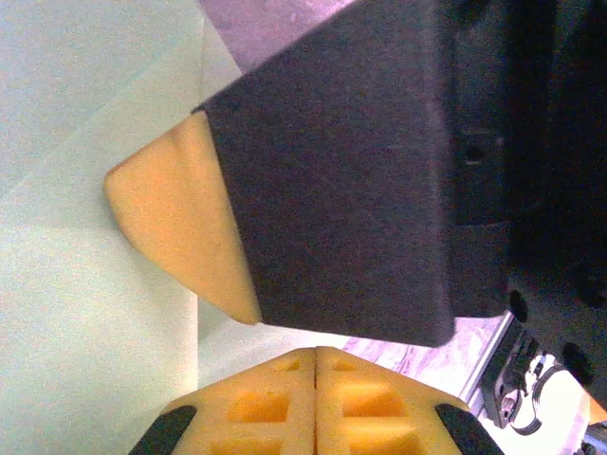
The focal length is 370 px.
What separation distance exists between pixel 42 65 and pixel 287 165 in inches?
2.16

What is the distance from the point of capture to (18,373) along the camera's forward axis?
0.07 metres

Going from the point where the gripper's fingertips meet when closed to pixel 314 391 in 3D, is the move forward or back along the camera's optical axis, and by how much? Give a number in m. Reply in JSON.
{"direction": "back", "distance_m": 0.025}

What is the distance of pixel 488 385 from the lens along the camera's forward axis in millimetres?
261

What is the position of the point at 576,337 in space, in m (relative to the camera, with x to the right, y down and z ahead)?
(0.043, 0.018, 0.059)

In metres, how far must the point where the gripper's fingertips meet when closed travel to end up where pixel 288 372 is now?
0.02

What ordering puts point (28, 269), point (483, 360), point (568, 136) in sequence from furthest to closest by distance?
point (483, 360), point (28, 269), point (568, 136)

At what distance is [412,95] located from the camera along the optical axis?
0.147ft

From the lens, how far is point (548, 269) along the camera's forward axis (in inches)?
2.42

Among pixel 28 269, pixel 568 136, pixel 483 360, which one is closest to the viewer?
pixel 568 136

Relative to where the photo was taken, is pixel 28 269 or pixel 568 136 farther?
pixel 28 269

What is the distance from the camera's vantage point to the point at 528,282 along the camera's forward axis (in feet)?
0.22

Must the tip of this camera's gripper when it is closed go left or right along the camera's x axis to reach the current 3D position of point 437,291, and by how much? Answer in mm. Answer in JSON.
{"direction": "right", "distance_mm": 18}

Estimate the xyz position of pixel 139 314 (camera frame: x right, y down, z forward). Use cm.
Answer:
(-4.1, 2.1, 8.9)

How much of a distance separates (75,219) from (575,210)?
90 millimetres

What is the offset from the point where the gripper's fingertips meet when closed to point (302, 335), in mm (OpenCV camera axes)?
(-3, 2, 36)

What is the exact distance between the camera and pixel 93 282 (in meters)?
0.08

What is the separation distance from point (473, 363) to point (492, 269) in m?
0.21

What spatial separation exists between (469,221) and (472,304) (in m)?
0.02

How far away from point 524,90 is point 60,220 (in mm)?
87

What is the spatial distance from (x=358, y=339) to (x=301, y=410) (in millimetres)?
93

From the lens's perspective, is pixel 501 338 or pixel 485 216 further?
pixel 501 338

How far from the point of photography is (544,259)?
0.06 m

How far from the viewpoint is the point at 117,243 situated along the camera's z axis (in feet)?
0.27

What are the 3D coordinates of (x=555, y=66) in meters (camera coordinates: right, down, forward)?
(0.034, -0.022, 0.051)

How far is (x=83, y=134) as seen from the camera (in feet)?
0.25
